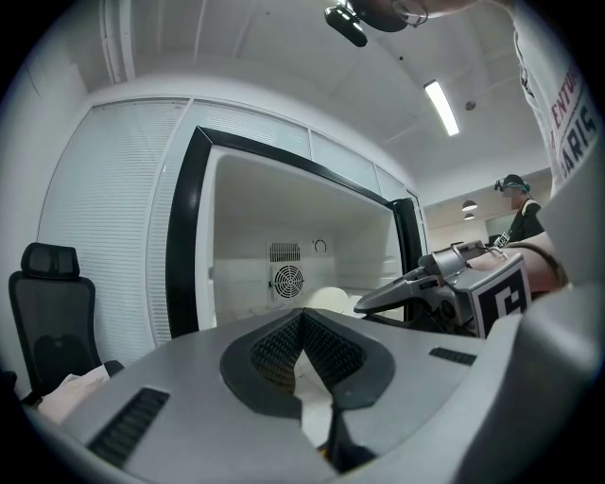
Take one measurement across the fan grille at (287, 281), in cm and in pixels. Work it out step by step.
True size ≈ 7.6 cm
Edge pixels: (277, 292), (299, 270)
Size in pixels = √((299 − 277)² + (292 − 270)²) = 31 px
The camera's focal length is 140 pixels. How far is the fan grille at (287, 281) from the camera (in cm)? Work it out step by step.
Distance from the camera = focal length × true size / size in pixels = 140 × 7.6 / 31 = 34.3 cm
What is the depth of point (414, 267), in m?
0.27
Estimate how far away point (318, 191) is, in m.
0.19
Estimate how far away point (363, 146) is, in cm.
172.6
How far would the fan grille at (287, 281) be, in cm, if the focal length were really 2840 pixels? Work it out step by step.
Distance from the camera = focal length × true size / size in pixels = 2840 × 7.6 / 31 = 696.3 cm
